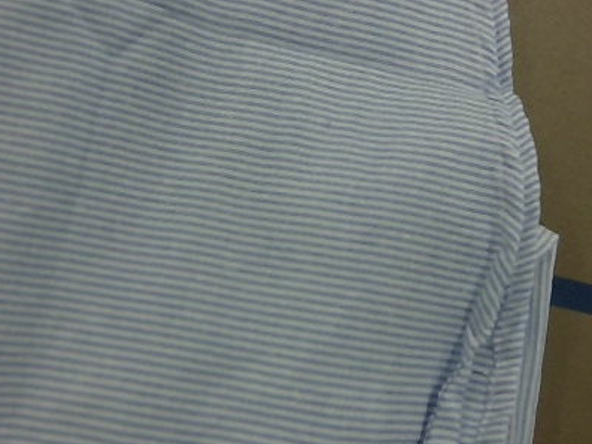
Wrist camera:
The picture puts point [525, 379] at a depth of 8.2 inches.
The scene depth at point [134, 29] is 7.8 inches.
Point [176, 186] is at a depth of 7.8 inches.
The camera's distance to point [164, 148] comes out to 7.8 inches.
The range from the camera to point [187, 210] is 7.8 inches.
The scene depth at point [579, 231] is 8.8 inches.
